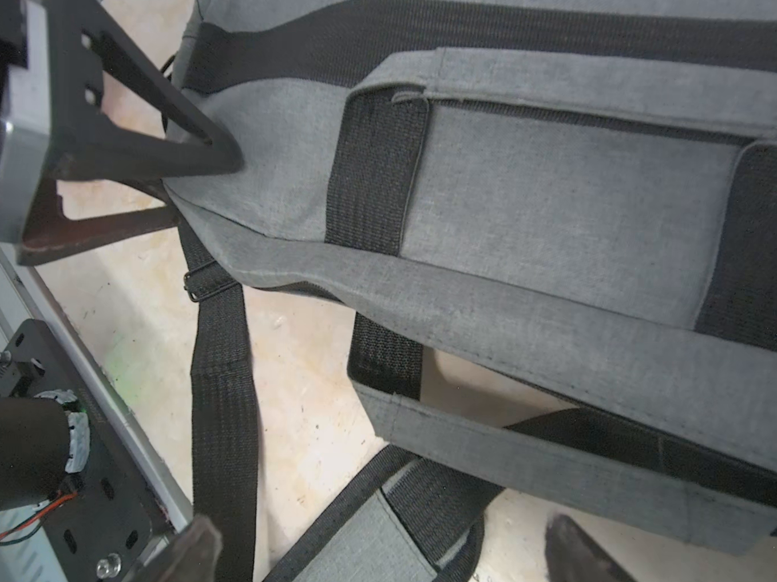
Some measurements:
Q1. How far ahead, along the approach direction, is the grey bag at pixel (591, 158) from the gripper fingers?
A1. ~0.086 m

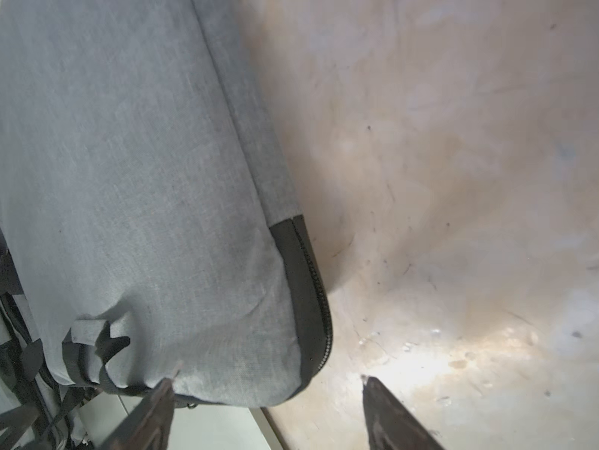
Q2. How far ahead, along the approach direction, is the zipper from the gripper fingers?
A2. ~0.026 m

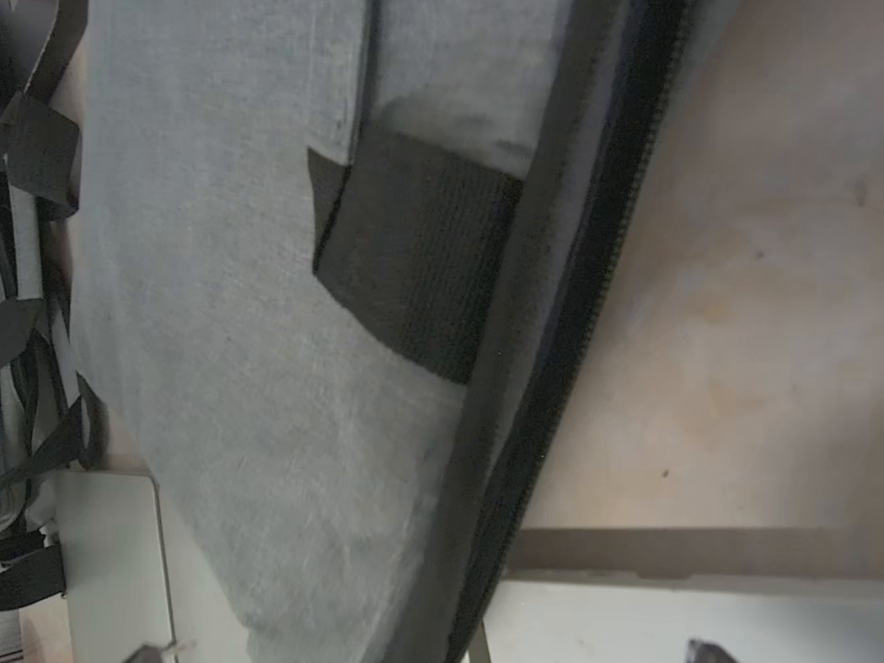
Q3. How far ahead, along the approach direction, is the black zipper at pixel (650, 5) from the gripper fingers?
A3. ~0.041 m

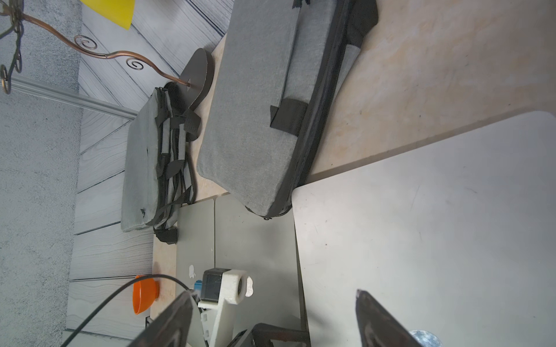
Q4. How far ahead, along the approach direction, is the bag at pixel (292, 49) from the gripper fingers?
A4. ~0.227 m

